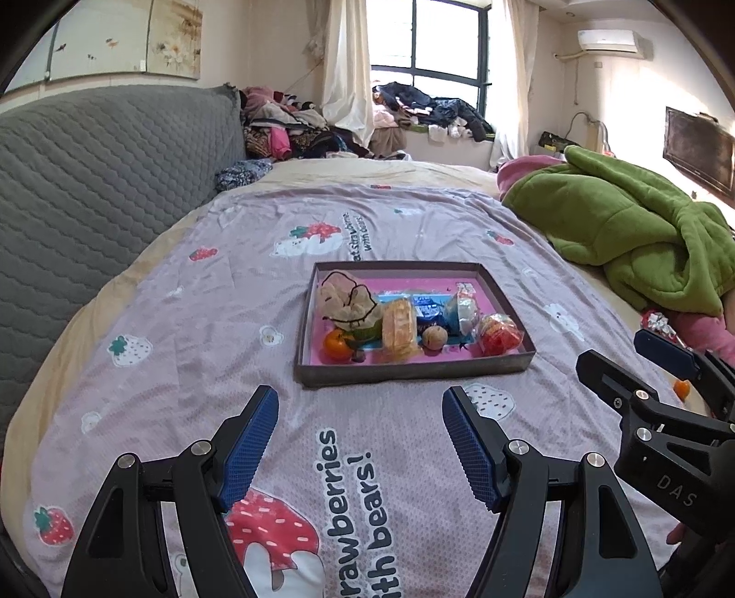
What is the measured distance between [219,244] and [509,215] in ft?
2.542

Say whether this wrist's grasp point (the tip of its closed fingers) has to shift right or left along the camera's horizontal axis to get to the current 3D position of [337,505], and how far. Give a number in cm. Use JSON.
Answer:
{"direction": "left", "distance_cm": 2.2}

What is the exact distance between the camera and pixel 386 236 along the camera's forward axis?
615mm

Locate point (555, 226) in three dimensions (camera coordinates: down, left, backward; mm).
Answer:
(-258, -555, -653)

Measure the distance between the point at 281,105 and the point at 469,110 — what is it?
1.918 metres

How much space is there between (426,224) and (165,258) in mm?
637

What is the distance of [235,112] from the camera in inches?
48.37

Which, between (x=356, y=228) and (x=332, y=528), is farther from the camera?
(x=356, y=228)

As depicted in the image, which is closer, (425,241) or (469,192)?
(425,241)

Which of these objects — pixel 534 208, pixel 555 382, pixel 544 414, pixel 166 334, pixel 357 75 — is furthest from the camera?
pixel 357 75

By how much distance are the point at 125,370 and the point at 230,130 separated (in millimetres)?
1436

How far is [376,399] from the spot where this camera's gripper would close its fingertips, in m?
0.183

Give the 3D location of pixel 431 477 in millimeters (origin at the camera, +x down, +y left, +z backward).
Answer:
(148, -63, -224)

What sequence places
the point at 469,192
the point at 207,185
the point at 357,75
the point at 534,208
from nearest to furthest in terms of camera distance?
the point at 534,208, the point at 469,192, the point at 207,185, the point at 357,75

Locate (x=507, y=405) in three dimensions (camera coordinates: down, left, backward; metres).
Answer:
(0.102, -0.166, -0.285)

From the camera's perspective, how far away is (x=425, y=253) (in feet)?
1.857

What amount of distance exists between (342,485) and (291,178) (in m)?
1.211

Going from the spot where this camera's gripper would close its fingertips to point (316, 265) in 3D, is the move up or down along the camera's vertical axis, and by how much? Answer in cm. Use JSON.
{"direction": "up", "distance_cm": 12.1}

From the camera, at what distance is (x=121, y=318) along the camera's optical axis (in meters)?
0.374

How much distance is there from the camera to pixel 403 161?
4.803 feet

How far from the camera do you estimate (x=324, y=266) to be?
0.477 metres

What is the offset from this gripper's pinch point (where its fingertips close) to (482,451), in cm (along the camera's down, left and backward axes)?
(0.7, -3.7, 5.5)

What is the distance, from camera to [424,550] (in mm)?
168

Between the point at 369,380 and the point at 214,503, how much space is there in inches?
10.58

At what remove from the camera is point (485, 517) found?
185 millimetres

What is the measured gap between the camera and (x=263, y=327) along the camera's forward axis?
38.2 centimetres

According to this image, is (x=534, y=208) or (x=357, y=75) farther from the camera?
(x=357, y=75)
